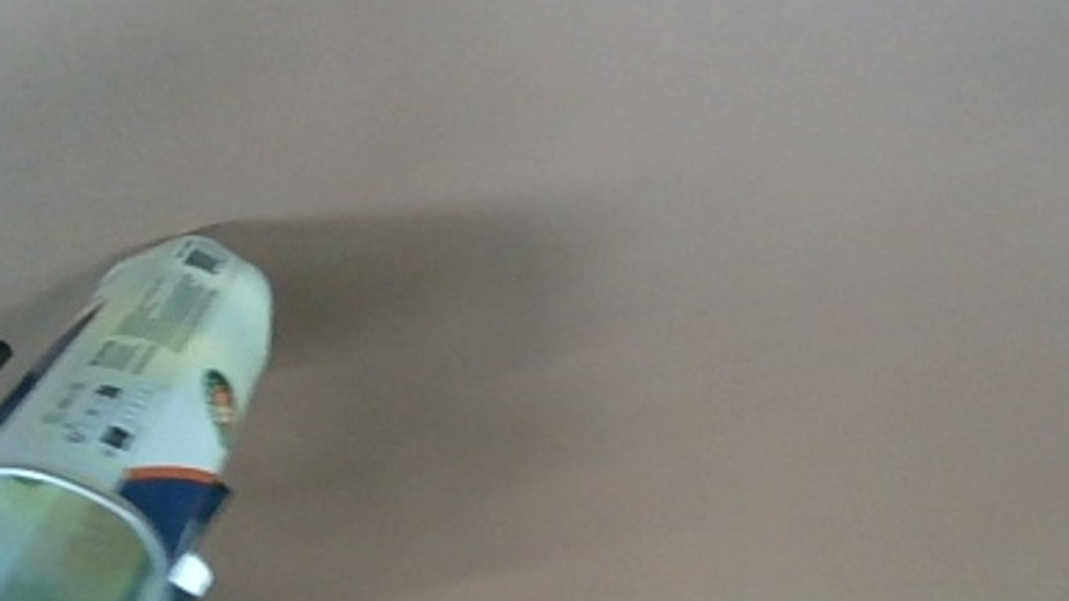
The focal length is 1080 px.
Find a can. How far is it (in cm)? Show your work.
Pixel: (29, 566)
Endpoints: (15, 391), (191, 546)
Apparent size = √((191 − 15)² + (546 − 391)²) = 235 px
Physical size ≈ 7.3 cm
Depth = focal length × physical size ÷ apparent size = 1080 × 7.3 ÷ 235 = 33.5 cm
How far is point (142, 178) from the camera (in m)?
0.461
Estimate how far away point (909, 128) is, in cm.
48.9
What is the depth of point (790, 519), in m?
0.574
